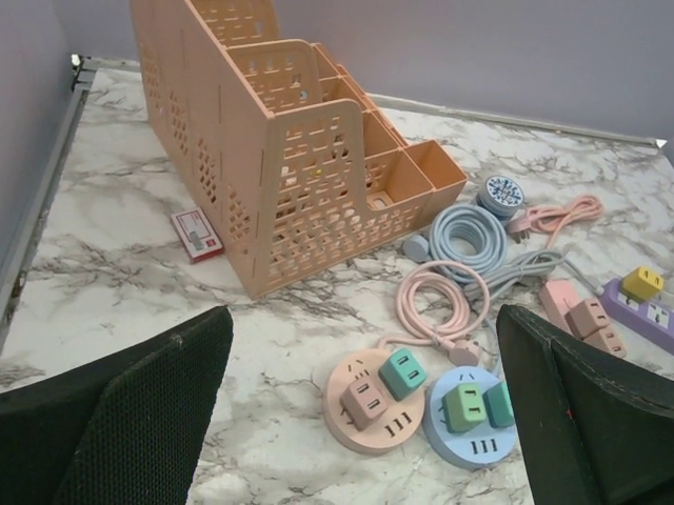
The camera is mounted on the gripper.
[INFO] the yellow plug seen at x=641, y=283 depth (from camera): 65 centimetres
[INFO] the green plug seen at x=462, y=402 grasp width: 4 centimetres
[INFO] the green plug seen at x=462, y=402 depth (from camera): 46 centimetres
